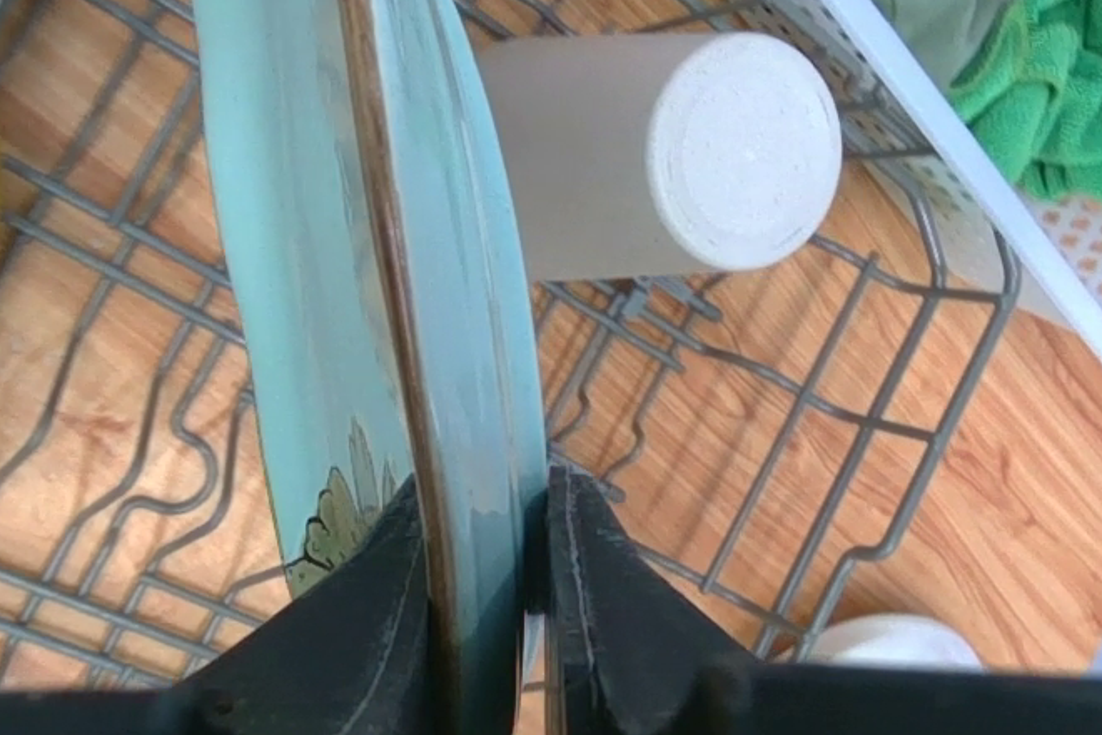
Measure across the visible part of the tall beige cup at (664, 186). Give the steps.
Real size ≈ 6.5 cm
Edge pixels: (656, 33), (670, 277)
Apparent size = √((670 − 656)² + (277 − 33)²) = 244 px
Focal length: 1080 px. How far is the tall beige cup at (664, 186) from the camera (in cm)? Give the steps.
Depth = focal length × real size ÷ apparent size = 1080 × 6.5 ÷ 244 = 28.8 cm
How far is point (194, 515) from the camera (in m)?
0.372
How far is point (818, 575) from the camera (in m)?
0.500
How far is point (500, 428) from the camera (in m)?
0.123
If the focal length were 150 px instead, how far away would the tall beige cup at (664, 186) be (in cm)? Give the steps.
Depth = focal length × real size ÷ apparent size = 150 × 6.5 ÷ 244 = 4.0 cm
